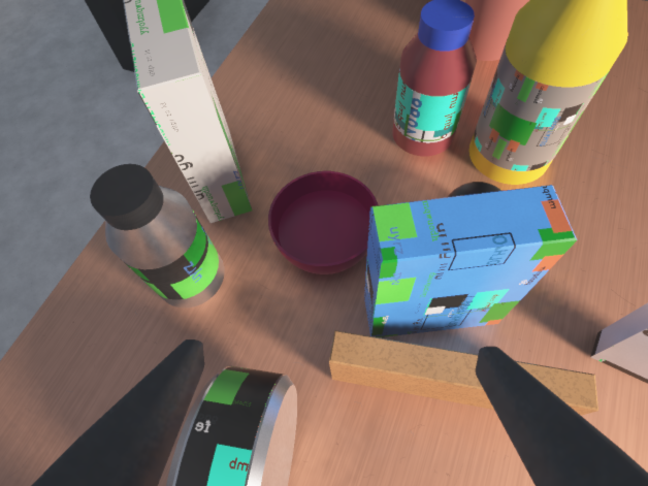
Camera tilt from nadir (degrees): 29
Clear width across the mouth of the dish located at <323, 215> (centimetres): 6.9
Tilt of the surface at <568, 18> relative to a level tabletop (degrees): 62
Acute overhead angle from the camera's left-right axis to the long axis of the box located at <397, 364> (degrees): 11
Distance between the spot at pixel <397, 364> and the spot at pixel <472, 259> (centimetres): 6.7
